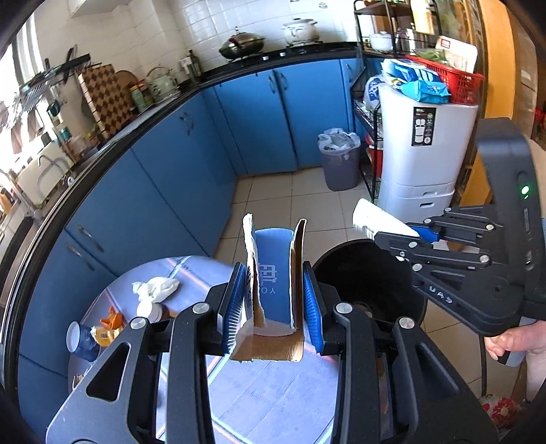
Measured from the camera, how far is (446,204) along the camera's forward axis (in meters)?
0.656

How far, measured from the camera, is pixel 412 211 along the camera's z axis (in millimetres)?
715

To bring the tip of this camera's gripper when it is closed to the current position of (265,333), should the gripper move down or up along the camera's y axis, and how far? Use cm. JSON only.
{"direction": "down", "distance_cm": 2.0}

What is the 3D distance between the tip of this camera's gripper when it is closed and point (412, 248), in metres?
0.106

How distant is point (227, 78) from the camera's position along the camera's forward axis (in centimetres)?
99.4

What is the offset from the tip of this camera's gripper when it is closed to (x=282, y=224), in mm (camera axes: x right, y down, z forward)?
(54, -13, 1051)

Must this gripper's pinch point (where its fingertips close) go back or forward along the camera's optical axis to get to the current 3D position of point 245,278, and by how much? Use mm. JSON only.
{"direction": "back", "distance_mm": 22}

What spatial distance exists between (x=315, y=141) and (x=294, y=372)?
1296 mm

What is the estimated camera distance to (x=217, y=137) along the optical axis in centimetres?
124.3

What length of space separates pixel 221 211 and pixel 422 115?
43.40 inches

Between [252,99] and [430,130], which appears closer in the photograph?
[430,130]

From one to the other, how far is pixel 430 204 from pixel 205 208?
1061mm

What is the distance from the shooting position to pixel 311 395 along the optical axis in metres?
0.173

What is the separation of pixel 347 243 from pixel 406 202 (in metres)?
0.501

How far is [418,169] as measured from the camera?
0.571 metres

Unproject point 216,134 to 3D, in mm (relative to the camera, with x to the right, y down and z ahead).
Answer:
(-356, -541, 1225)

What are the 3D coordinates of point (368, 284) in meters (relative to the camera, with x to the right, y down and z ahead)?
(0.244, 0.164, 0.480)

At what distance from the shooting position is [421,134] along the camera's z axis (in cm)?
47.4

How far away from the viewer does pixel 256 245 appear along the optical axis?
12.2 centimetres

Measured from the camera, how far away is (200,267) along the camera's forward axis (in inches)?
13.16

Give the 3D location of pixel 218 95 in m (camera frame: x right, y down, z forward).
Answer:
(-0.323, -0.748, 1.076)

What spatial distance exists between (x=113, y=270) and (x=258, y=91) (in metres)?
1.114

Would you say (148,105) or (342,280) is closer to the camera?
(342,280)

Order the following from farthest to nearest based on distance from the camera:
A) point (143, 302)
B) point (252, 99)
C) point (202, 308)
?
point (252, 99)
point (143, 302)
point (202, 308)

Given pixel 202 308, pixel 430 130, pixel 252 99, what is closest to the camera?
pixel 202 308

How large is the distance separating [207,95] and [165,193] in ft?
2.365

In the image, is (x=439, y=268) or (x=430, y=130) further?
(x=430, y=130)
